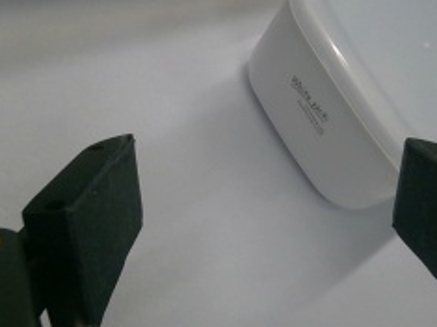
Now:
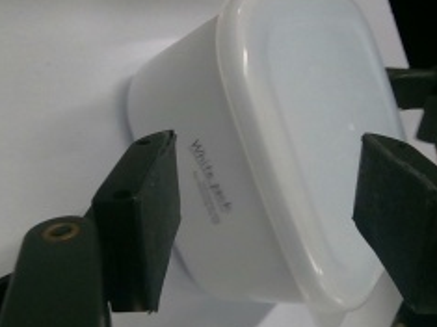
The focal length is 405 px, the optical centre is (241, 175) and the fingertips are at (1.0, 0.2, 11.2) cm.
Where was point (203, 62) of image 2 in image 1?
[288, 26]
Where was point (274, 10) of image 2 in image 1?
out of view
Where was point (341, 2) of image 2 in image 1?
out of view
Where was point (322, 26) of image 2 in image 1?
out of view
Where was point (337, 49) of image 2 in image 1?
out of view
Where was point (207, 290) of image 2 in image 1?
[335, 202]
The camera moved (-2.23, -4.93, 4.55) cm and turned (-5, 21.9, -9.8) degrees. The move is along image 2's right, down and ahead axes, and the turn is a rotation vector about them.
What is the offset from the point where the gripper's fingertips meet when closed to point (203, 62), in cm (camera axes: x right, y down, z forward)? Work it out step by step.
In image 1: (288, 26)
Lens distortion: small
Corrected for the turn = (288, 26) rotated by (5, -21.9, 9.8) degrees = (160, -22)
Disparity in y = -22 - 62 = -84 px
Pixels from centre = -22 - 175 = -197 px
Depth = (focal length · move down - pixels from centre · move ahead) / disparity = (405 · (-4.93) - (-197) · 4.55) / (-84) = (-1996.65 - (-896.35)) / (-84) = -1100.3 / (-84) = 13.1 cm
Right of the camera = (x - centre x) · depth / focal length = (203 - 241) · 13.1 / 405 = -1.2 cm
Down from the camera = (y - centre y) · depth / focal length = (62 - 175) · 13.1 / 405 = -3.7 cm
From the fingertips = (right, down, depth) - fingertips = (-1.2, -3.7, 13.1) - (1.0, 0.2, 11.2) = (-2.2, -3.9, 1.9) cm
Between the fingers? no
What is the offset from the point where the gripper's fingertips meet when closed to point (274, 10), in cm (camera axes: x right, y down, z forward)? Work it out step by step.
In image 1: out of view, so can't triangulate
Depth by eye ≈ 12.8 cm
Right of the camera = (x - centre x) · depth / focal length = (274 - 241) · 12.8 / 405 = 1.0 cm
Down from the camera = (y - centre y) · depth / focal length = (10 - 175) · 12.8 / 405 = -5.2 cm
From the fingertips = (right, down, depth) - fingertips = (1.0, -5.2, 12.8) - (1.0, 0.2, 11.2) = (0.0, -5.4, 1.6) cm
Between the fingers? no
